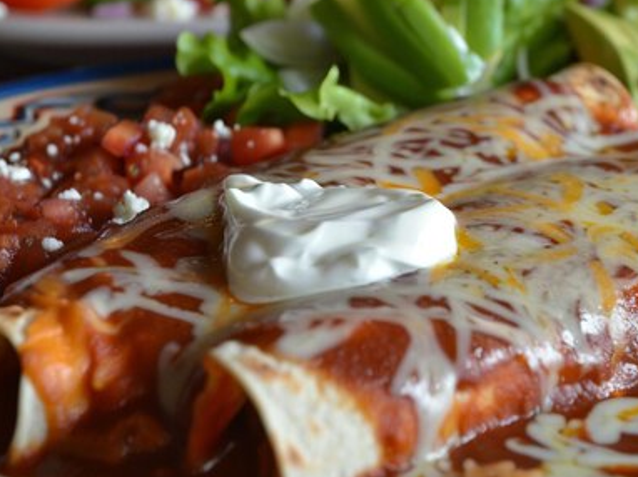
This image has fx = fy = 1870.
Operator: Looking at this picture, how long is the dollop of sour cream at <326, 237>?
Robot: It measures roughly 1.9 inches.
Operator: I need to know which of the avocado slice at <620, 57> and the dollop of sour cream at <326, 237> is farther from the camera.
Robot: Looks like the avocado slice.
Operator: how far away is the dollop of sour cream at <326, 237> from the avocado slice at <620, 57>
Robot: It comes to 6.7 inches.
